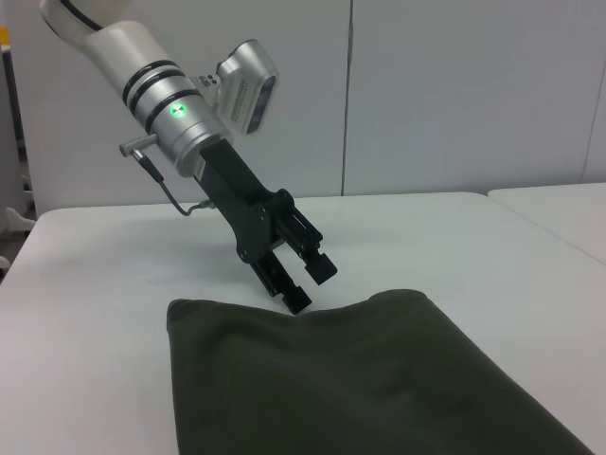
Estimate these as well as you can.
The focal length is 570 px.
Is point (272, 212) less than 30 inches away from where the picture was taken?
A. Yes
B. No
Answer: A
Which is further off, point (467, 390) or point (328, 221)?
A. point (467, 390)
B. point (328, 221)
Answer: B
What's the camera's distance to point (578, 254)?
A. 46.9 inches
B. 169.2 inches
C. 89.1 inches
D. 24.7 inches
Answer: D
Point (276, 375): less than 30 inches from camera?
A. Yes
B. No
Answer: A
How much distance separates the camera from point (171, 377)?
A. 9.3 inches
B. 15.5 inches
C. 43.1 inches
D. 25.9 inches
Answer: B
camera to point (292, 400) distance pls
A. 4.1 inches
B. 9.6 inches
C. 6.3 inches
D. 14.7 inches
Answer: D
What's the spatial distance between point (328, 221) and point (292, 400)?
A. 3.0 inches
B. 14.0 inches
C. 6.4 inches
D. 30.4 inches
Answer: B
